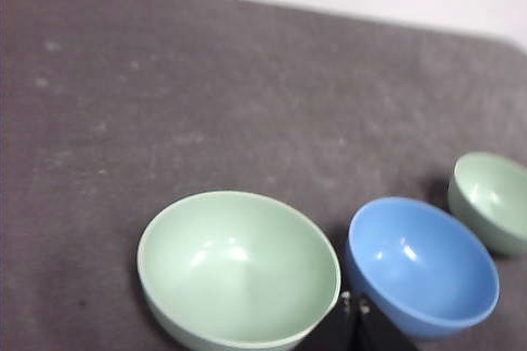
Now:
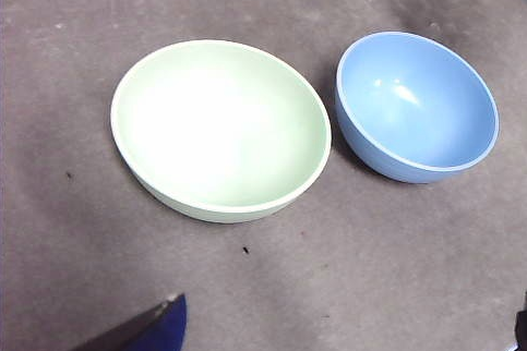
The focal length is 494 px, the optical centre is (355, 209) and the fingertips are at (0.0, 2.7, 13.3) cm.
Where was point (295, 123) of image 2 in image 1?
[307, 269]
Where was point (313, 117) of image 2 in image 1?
[325, 264]
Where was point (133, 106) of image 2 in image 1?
[159, 243]
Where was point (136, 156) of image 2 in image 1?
[154, 288]
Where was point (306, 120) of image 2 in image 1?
[317, 266]
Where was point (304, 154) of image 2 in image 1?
[314, 297]
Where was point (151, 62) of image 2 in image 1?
[180, 206]
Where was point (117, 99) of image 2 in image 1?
[145, 236]
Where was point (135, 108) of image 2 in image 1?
[161, 245]
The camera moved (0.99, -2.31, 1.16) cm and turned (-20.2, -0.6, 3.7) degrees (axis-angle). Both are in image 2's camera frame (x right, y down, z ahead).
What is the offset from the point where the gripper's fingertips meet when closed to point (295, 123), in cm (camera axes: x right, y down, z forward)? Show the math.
Match in image 1: (307, 269)
Lens distortion: small
Without the rotation = (307, 269) rotated by (20.2, 0.6, -3.7) degrees = (310, 96)
Parallax in y = 96 - 123 = -27 px
Pixels from centre = 96 - 209 = -113 px
Depth = (focal length · move down - pixels from centre · move ahead) / parallax = (494 · (-2.31) - (-113) · 1.16) / (-27) = (-1141.14 - (-131.08)) / (-27) = -1010.06 / (-27) = 37.4 cm
Right of the camera = (x - centre x) · depth / focal length = (295 - 355) · 37.4 / 494 = -4.5 cm
Down from the camera = (y - centre y) · depth / focal length = (123 - 209) · 37.4 / 494 = -6.5 cm
From the fingertips = (right, down, depth) - fingertips = (-4.5, -6.5, 37.4) - (0.0, 2.7, 13.3) = (-4.5, -9.2, 24.1) cm
If I closed now, would that point be between the fingertips? no
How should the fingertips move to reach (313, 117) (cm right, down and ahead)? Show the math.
Match in image 1: (325, 264)
Lens distortion: small
Without the rotation = (325, 264) rotated by (20.2, 0.6, -3.7) degrees = (328, 89)
Parallax in y = 89 - 117 = -28 px
Pixels from centre = 89 - 209 = -120 px
Depth = (focal length · move down - pixels from centre · move ahead) / parallax = (494 · (-2.31) - (-120) · 1.16) / (-28) = (-1141.14 - (-139.2)) / (-28) = -1001.94 / (-28) = 35.8 cm
Right of the camera = (x - centre x) · depth / focal length = (313 - 355) · 35.8 / 494 = -3.0 cm
Down from the camera = (y - centre y) · depth / focal length = (117 - 209) · 35.8 / 494 = -6.7 cm
From the fingertips = (right, down, depth) - fingertips = (-3.0, -6.7, 35.8) - (0.0, 2.7, 13.3) = (-3.0, -9.4, 22.5) cm
If I closed now, would that point be between the fingertips? no
